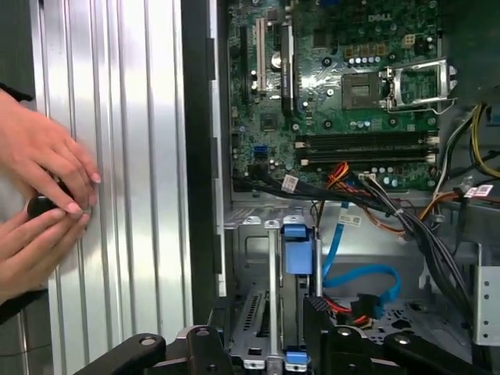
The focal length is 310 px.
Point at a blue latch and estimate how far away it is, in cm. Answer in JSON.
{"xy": [298, 234], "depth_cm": 24.4}
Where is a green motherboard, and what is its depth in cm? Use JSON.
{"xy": [309, 60], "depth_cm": 37.3}
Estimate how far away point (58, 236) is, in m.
0.395
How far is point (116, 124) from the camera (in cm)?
43.2
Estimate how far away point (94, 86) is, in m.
0.434
